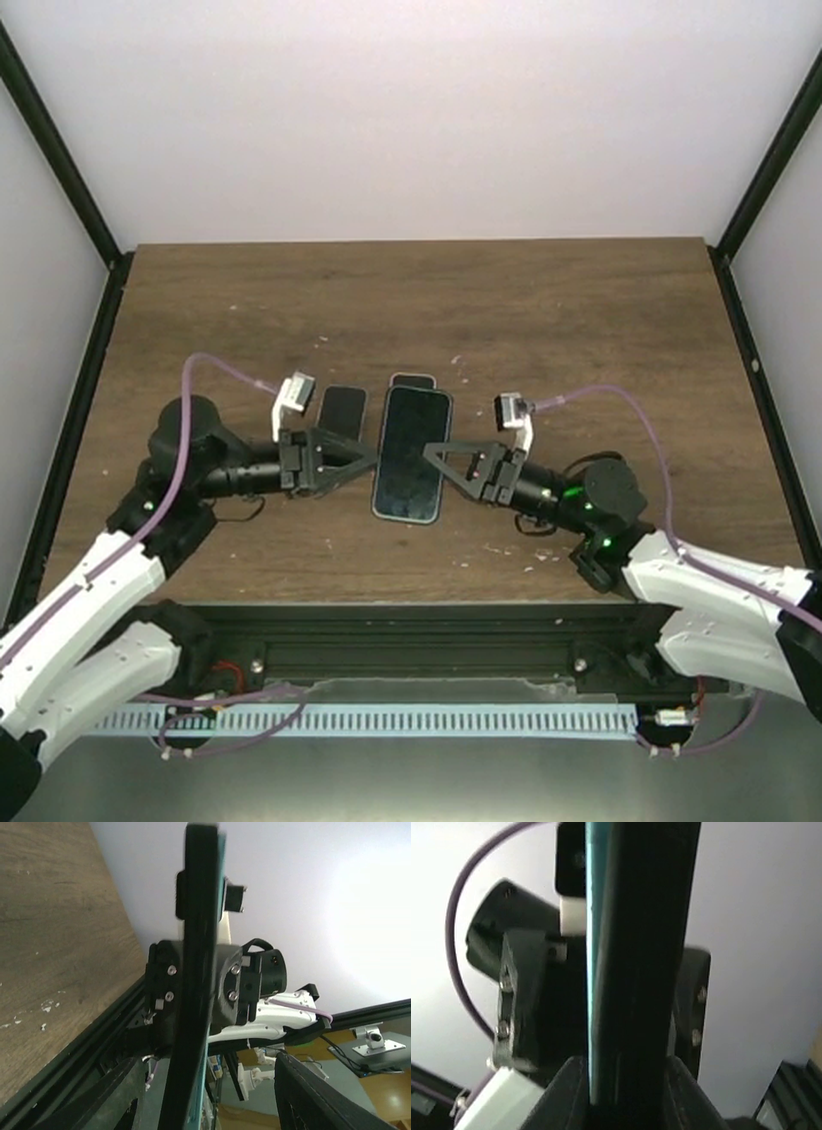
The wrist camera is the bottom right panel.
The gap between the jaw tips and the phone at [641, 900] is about 4.4 cm.
